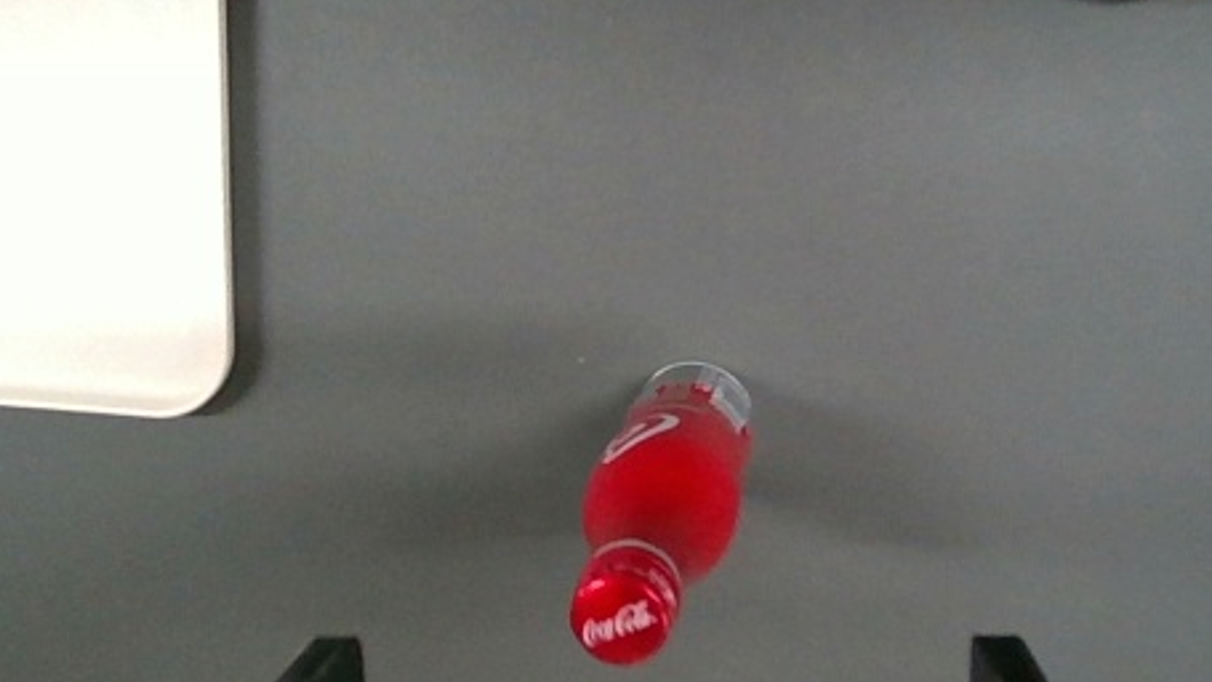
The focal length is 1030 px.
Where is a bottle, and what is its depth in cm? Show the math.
Location: (664, 494)
Edges: (584, 500), (736, 526)
Apparent size = √((736 - 584)² + (526 - 500)²) = 154 px
Real size ≈ 4.9 cm
Depth = focal length × real size / apparent size = 1030 × 4.9 / 154 = 32.8 cm
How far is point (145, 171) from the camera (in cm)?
43.4
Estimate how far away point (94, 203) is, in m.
0.437
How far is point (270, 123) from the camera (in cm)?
43.1
